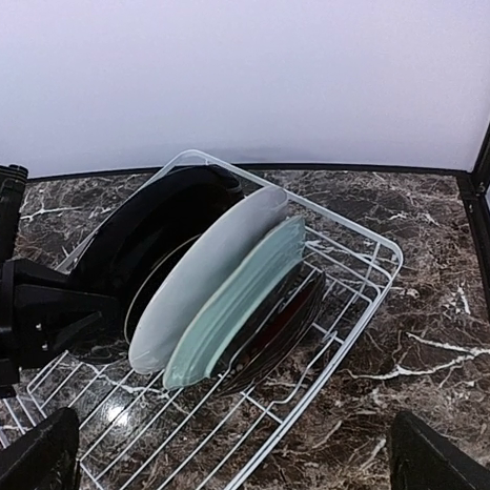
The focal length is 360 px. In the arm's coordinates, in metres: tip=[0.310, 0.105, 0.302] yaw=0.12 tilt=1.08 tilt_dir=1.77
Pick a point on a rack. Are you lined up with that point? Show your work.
Rack: pixel (155, 444)
Where the gripper would land, going straight down: (282, 467)
Gap right in the image ~ -0.142 m
Gap up in the image ~ 0.027 m
Image right, in the arm's axes = (cos(yaw), sin(yaw)) = (cos(0.12), sin(0.12)) = (0.993, 0.120)
Image up, in the arm's axes = (-sin(yaw), cos(yaw)) = (-0.120, 0.993)
Move = gap right * image right + gap up * image up = -0.142 * (0.993, 0.120) + 0.027 * (-0.120, 0.993) = (-0.144, 0.010) m
New position = tip + move = (0.310, 0.105) + (-0.144, 0.010) = (0.166, 0.115) m
Distance to move = sqrt((-0.144)**2 + 0.010**2) = 0.144 m
Lined up (within 0.02 m)? 0.144 >= 0.02, so no
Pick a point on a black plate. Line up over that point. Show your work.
Black plate: pixel (171, 210)
Where the gripper would land, going straight down: (282, 467)
Gap right in the image ~ -0.059 m
Gap up in the image ~ 0.166 m
Image right, in the arm's axes = (cos(yaw), sin(yaw)) = (cos(0.12), sin(0.12)) = (0.993, 0.120)
Image up, in the arm's axes = (-sin(yaw), cos(yaw)) = (-0.120, 0.993)
Move = gap right * image right + gap up * image up = -0.059 * (0.993, 0.120) + 0.166 * (-0.120, 0.993) = (-0.079, 0.158) m
New position = tip + move = (0.310, 0.105) + (-0.079, 0.158) = (0.231, 0.263) m
Distance to move = sqrt((-0.079)**2 + 0.158**2) = 0.177 m
Lined up before the move (within 0.02 m)? 0.177 >= 0.02, so no
